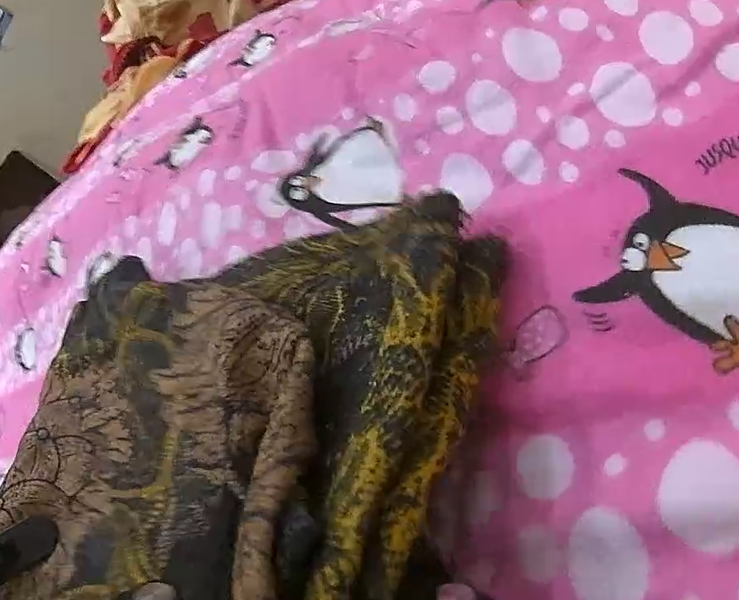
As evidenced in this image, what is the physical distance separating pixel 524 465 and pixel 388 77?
14.8 centimetres

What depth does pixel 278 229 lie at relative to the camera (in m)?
0.19

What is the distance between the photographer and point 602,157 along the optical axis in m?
0.12

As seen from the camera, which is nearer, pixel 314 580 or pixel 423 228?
pixel 314 580

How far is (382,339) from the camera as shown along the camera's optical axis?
0.11 m

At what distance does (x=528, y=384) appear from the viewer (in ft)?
0.35

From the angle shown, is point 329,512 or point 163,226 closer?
point 329,512

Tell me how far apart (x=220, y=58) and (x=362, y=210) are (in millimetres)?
292

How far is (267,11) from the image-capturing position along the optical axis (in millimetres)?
612

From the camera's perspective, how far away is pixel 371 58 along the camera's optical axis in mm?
193

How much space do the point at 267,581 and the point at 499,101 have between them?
0.14 meters

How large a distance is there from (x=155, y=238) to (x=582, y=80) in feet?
0.66

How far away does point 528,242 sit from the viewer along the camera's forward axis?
12.6cm

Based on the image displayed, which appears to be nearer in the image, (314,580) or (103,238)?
(314,580)

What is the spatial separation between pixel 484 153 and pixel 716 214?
0.08 meters

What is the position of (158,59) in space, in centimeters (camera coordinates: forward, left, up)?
(46.6, 21.4, 26.6)

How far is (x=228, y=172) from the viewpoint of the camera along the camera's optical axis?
214mm

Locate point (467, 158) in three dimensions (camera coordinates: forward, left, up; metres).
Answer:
(0.153, -0.031, 0.045)

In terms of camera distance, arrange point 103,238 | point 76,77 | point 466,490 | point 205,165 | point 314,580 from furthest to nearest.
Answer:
point 76,77 → point 103,238 → point 205,165 → point 466,490 → point 314,580

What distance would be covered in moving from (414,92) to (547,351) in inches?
4.31

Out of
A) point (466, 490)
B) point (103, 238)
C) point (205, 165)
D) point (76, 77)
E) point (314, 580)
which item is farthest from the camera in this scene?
point (76, 77)

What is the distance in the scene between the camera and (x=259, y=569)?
8.5 cm

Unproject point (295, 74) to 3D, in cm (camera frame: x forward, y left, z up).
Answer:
(22.1, 3.2, 10.7)
